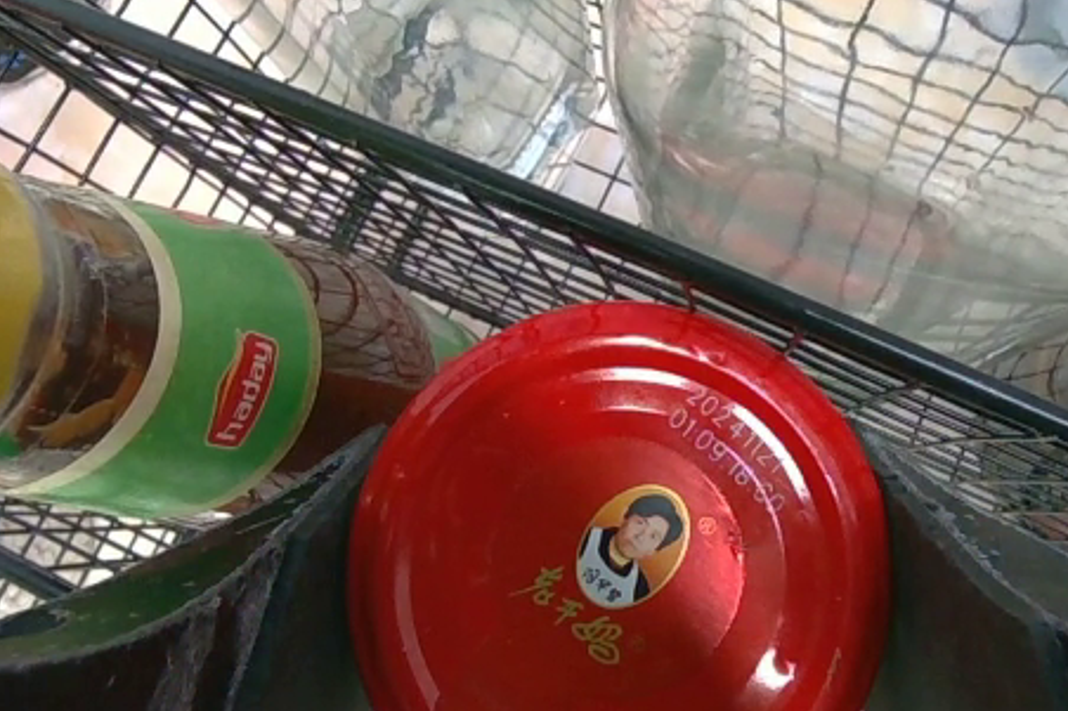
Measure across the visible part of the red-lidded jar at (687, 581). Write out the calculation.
Real size ≈ 6.4 cm
Edge pixels: (350, 581), (887, 581)
Size in the image = 887 - 350 = 537 px
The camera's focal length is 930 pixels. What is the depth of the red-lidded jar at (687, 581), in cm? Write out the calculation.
Distance = focal length × real size / size in the image = 930 × 6.4 / 537 = 11.1 cm
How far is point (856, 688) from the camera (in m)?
0.109
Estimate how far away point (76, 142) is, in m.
0.320
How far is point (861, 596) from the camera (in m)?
0.109
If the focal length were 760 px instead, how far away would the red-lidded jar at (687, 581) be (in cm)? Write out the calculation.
Distance = focal length × real size / size in the image = 760 × 6.4 / 537 = 9.1 cm
